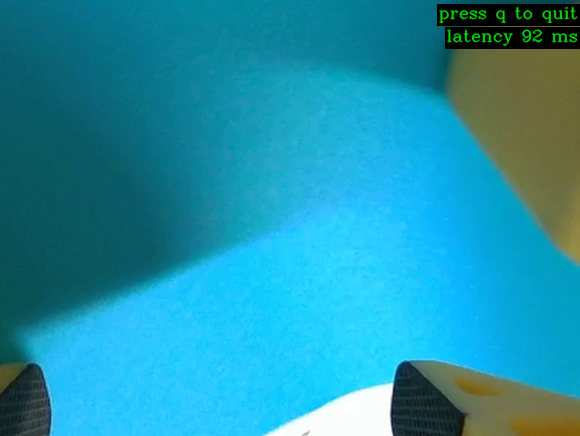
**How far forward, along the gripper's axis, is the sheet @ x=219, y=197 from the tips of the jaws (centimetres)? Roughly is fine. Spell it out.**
three centimetres

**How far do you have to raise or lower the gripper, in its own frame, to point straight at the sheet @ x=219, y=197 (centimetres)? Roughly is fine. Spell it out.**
up: two centimetres

